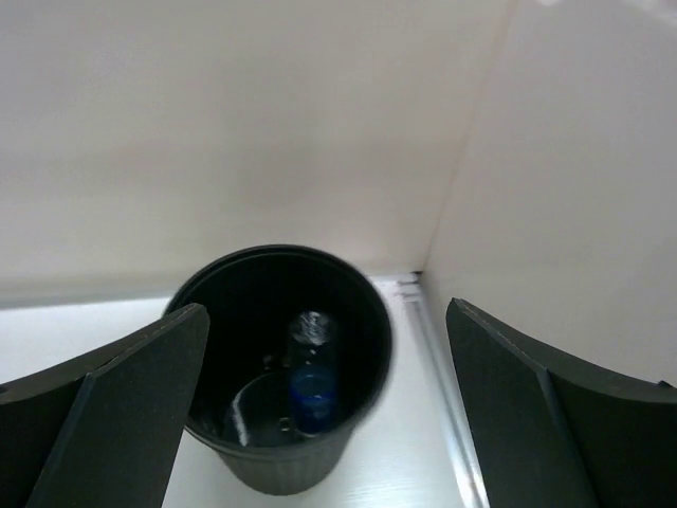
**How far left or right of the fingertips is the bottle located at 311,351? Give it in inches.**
1.1 inches left

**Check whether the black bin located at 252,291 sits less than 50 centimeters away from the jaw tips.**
yes

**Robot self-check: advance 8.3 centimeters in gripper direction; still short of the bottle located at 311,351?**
yes

